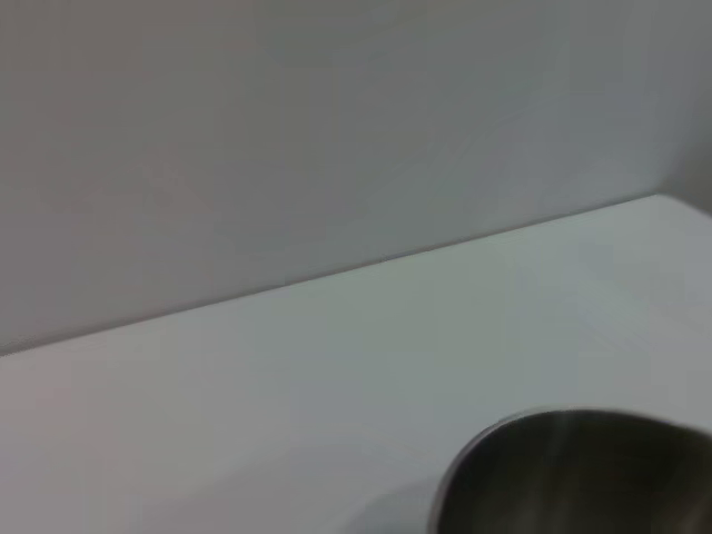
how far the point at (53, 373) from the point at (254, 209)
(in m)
0.160 metres

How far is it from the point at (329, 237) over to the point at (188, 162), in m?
0.144 metres

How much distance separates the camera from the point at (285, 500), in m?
0.357 metres

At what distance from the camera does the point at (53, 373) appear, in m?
0.409 metres

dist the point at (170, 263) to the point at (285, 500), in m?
0.174 metres

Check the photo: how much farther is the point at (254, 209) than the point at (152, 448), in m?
0.092 metres

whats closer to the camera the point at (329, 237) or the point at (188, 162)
The point at (188, 162)

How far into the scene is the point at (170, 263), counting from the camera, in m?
0.445 metres

